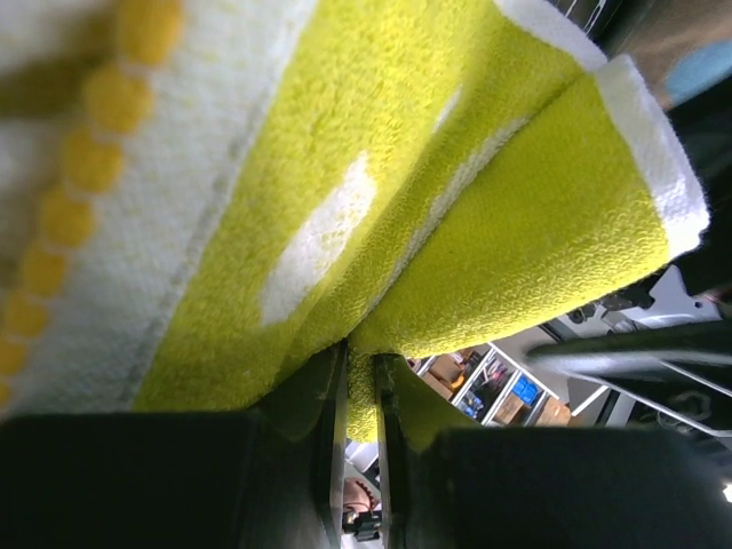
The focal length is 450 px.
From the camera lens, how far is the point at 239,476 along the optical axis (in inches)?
1.57

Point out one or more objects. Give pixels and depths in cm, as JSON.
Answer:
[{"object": "yellow cloth", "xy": [482, 216], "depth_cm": 10.8}]

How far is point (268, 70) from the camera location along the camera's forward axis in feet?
0.188

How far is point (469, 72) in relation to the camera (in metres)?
0.091

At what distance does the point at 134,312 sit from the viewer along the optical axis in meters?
0.064

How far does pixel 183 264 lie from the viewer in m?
0.065

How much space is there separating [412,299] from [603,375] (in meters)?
0.084

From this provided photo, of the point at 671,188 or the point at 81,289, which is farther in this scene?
the point at 671,188

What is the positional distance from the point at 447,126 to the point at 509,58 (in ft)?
0.063

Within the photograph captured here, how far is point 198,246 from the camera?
66 millimetres

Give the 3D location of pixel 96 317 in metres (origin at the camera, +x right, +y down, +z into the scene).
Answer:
(-0.037, 0.005, 0.060)

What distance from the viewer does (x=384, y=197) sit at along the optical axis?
9.5 centimetres

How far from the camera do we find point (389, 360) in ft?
0.366

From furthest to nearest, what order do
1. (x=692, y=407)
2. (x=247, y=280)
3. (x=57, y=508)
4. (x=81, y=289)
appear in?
(x=692, y=407) → (x=247, y=280) → (x=81, y=289) → (x=57, y=508)

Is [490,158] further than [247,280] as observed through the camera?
Yes

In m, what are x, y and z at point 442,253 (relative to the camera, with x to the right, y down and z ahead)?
(0.019, -0.006, 0.112)

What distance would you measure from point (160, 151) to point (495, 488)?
52mm
